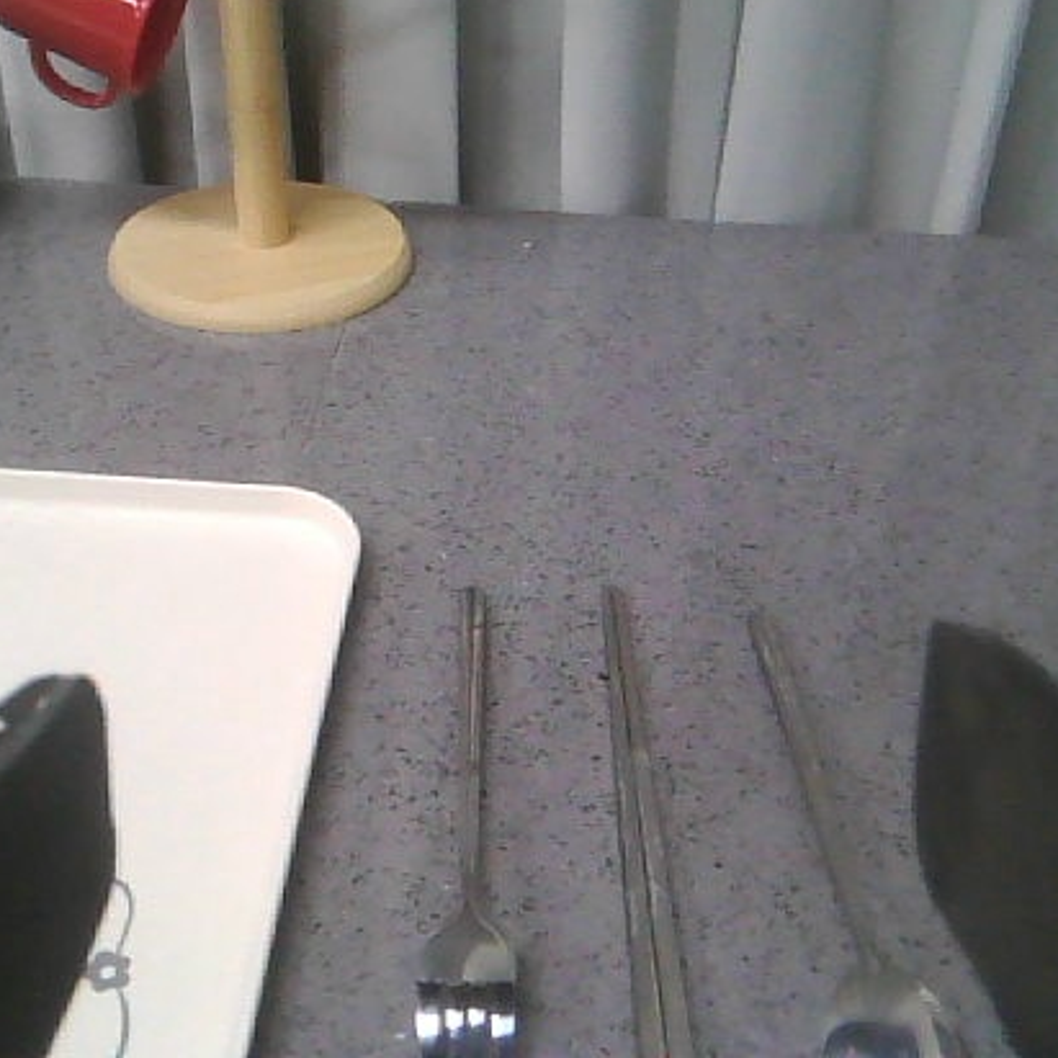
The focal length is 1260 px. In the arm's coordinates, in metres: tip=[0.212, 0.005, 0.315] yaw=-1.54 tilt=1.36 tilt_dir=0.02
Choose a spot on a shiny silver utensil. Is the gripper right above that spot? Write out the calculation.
Shiny silver utensil: pixel (652, 928)
Going straight down, the gripper lands: below the picture
Error right in the picture ~ 0.034 m
Error up in the picture ~ 0.128 m
Picture right, in the arm's axes = (cos(yaw), sin(yaw)) = (cos(-1.54), sin(-1.54)) = (0.031, -1.000)
Picture up, in the arm's axes = (-sin(yaw), cos(yaw)) = (1.000, 0.031)
Move = error right * picture right + error up * picture up = 0.034 * (0.031, -1.000) + 0.128 * (1.000, 0.031) = (0.129, -0.030) m
Target = tip + move = (0.212, 0.005) + (0.129, -0.030) = (0.341, -0.025) m
Length of the move = sqrt(0.129**2 + (-0.030)**2) = 0.132 m
Lined up (within 0.02 m)? 0.132 >= 0.02, so no
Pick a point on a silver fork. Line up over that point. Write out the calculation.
Silver fork: pixel (469, 966)
Going straight down, the gripper lands: below the picture
Error right in the picture ~ -0.013 m
Error up in the picture ~ 0.115 m
Picture right, in the arm's axes = (cos(yaw), sin(yaw)) = (cos(-1.54), sin(-1.54)) = (0.031, -1.000)
Picture up, in the arm's axes = (-sin(yaw), cos(yaw)) = (1.000, 0.031)
Move = error right * picture right + error up * picture up = -0.013 * (0.031, -1.000) + 0.115 * (1.000, 0.031) = (0.115, 0.017) m
Target = tip + move = (0.212, 0.005) + (0.115, 0.017) = (0.327, 0.022) m
Length of the move = sqrt(0.115**2 + 0.017**2) = 0.116 m
Already lined up (within 0.02 m)? 0.116 >= 0.02, so no
